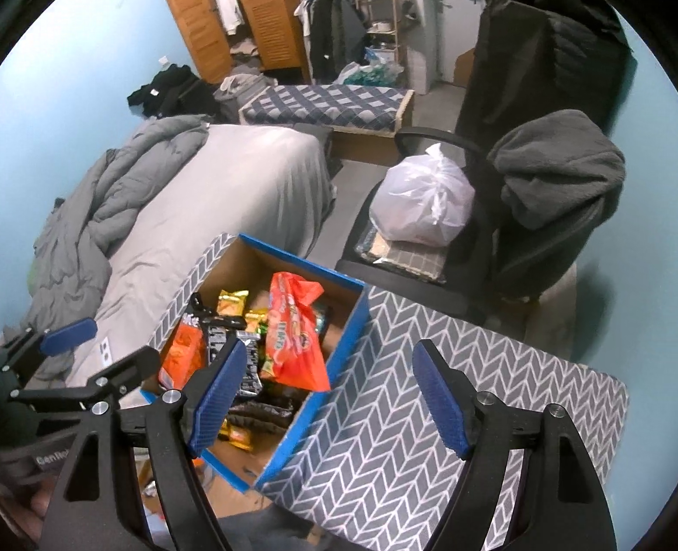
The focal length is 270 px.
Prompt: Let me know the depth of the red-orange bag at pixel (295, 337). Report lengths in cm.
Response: 28.7 centimeters

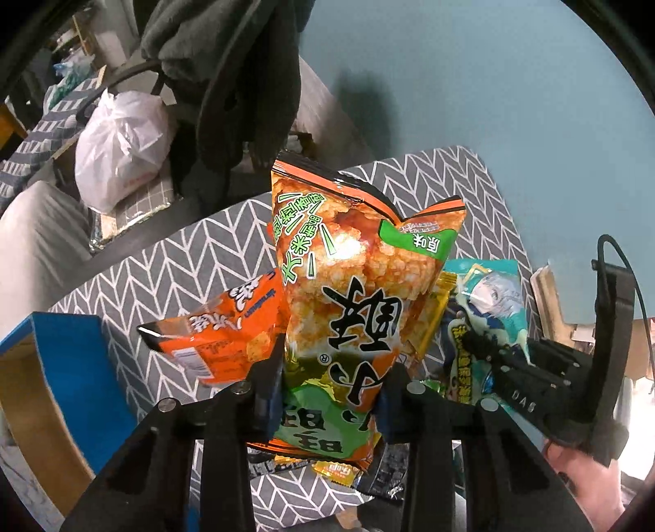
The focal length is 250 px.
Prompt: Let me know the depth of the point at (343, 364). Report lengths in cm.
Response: 8.0 centimeters

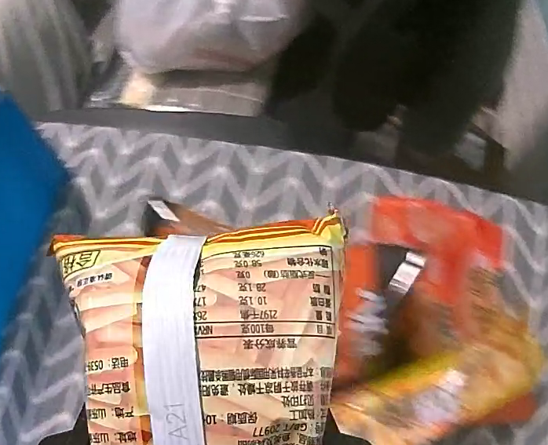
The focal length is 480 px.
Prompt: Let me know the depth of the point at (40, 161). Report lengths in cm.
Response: 31.9 centimeters

